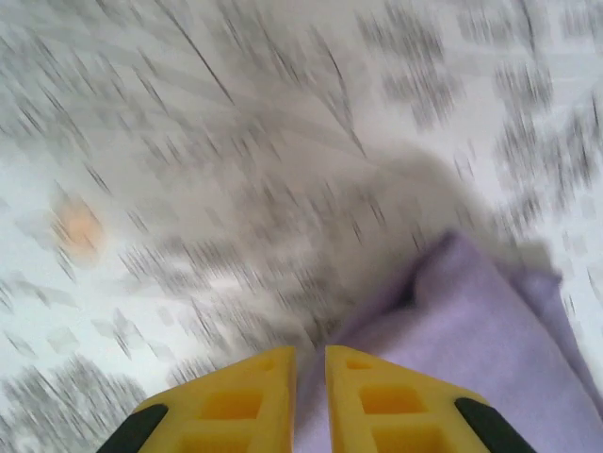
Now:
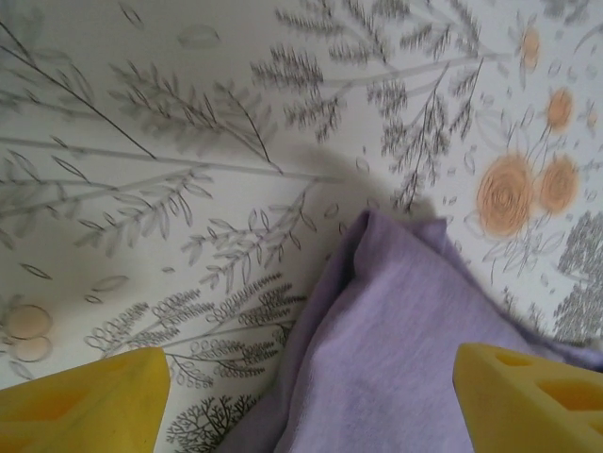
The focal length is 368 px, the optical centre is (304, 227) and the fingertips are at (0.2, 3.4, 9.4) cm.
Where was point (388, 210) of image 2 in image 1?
[483, 236]
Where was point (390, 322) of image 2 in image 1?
[441, 372]
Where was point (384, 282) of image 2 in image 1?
[446, 320]
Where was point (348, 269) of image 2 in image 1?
[408, 288]
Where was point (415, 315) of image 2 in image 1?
[476, 375]
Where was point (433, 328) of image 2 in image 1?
[498, 400]
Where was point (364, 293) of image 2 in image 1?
[414, 322]
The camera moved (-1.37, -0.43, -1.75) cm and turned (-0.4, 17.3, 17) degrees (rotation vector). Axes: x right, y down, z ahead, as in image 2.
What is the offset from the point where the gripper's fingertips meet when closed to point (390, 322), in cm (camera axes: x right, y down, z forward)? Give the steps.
Match in image 1: (441, 372)
Lens distortion: small
With the camera's turn undone = (441, 372) rotated by (0.4, -17.3, -17) degrees = (358, 331)
Disparity in x = 358 - 390 = -32 px
Pixels from centre = 358 - 304 = 54 px
Depth = (focal length * move right - pixels from centre * move ahead) / disparity = (368 * (-1.37) - 54 * (-1.75)) / (-32) = (-504.16 - (-94.5)) / (-32) = -409.66 / (-32) = 12.8 cm
Right of the camera = (x - centre x) * depth / focal length = (390 - 304) * 12.8 / 368 = 3.0 cm
Down from the camera = (y - centre y) * depth / focal length = (322 - 227) * 12.8 / 368 = 3.3 cm
Offset = (right, down, depth) - fingertips = (3.0, 3.3, 12.8) - (0.2, 3.4, 9.4) = (2.8, -0.1, 3.4) cm
Between the fingers? no
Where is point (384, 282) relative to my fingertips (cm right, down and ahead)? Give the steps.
Match in image 1: (446, 320)
Lens distortion: small
With the camera's turn undone = (446, 320) rotated by (0.4, -17.3, -17) degrees = (348, 284)
Disparity in x = 348 - 384 = -36 px
Pixels from centre = 348 - 304 = 44 px
Depth = (focal length * move right - pixels from centre * move ahead) / disparity = (368 * (-1.37) - 44 * (-1.75)) / (-36) = (-504.16 - (-77)) / (-36) = -427.16 / (-36) = 11.9 cm
Right of the camera = (x - centre x) * depth / focal length = (384 - 304) * 11.9 / 368 = 2.6 cm
Down from the camera = (y - centre y) * depth / focal length = (282 - 227) * 11.9 / 368 = 1.8 cm
Offset = (right, down, depth) - fingertips = (2.6, 1.8, 11.9) - (0.2, 3.4, 9.4) = (2.4, -1.6, 2.5) cm
Between the fingers? no
